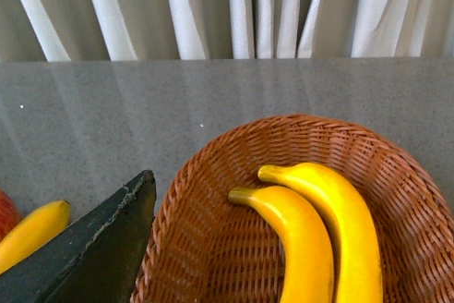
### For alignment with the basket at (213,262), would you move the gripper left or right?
Left, I think.

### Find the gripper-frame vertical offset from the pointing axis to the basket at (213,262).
Shift 0.215 meters down.

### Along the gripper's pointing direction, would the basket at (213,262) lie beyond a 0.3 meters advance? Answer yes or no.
no

